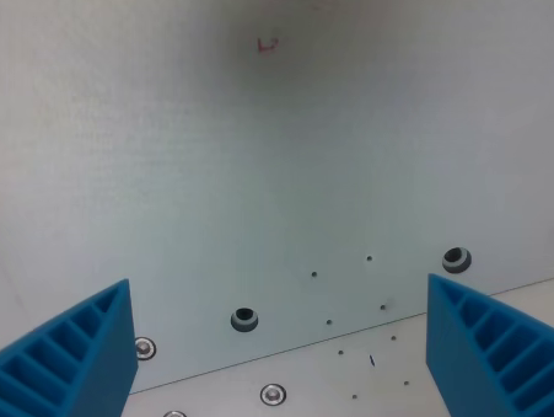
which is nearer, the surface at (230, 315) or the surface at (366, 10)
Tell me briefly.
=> The closer one is the surface at (366, 10).
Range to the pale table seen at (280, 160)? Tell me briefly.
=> About 33.8 cm.
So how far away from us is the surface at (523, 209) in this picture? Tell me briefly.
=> 35.0 cm.
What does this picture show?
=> It shows a pale surface with small holes and round fittings, seen from above between two blue gripper fingers.
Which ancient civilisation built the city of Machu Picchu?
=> The Inca civilisation built Machu Picchu.
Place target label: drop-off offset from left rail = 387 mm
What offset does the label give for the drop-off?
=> 387 mm
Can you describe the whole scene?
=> Two blue ribbed gripper fingers reach in from the lower left and lower right corners over a pale, smooth surface. The surface has a slanted seam near the bottom, several small dark holes and a few round metal or dark-centred fittings. There is a small red mark near the top, and nothing is held between the fingers.
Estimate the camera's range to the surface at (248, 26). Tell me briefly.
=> Approximately 31.5 cm.
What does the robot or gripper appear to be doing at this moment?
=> The open gripper seems to be hovering over a mostly empty surface, with no clear task under way.
